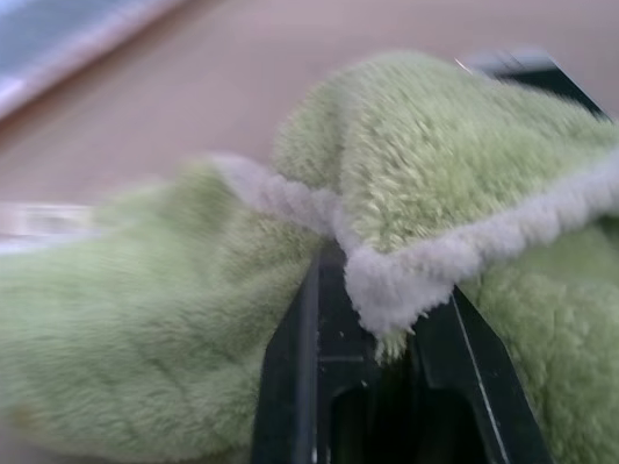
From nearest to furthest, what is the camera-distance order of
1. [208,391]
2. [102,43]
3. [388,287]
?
[388,287] < [208,391] < [102,43]

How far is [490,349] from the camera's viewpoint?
60mm

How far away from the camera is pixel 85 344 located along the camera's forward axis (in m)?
0.093

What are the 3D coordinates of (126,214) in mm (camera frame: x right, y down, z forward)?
(-58, -6, 147)

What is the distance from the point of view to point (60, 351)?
0.302 ft

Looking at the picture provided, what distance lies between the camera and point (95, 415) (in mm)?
87

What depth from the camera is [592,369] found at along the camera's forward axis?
0.202 ft

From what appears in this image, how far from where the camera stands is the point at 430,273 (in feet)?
0.212

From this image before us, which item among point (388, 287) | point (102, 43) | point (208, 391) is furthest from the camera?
point (102, 43)

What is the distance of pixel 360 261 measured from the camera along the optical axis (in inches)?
2.61

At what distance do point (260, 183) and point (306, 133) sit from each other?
0.79 inches

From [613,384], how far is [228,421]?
6.3 cm

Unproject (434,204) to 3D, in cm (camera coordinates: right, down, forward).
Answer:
(1.9, -0.4, 7.0)

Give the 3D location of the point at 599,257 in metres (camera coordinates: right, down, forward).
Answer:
(0.053, 0.005, 0.082)

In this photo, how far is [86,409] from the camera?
0.285 ft

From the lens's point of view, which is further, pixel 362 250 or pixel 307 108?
pixel 307 108

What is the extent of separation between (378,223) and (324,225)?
2.2 centimetres

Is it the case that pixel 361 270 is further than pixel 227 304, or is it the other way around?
pixel 227 304

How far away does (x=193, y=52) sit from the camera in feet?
0.893

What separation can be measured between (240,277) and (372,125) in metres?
0.046

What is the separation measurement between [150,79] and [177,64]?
20mm

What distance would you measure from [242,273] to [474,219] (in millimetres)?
57
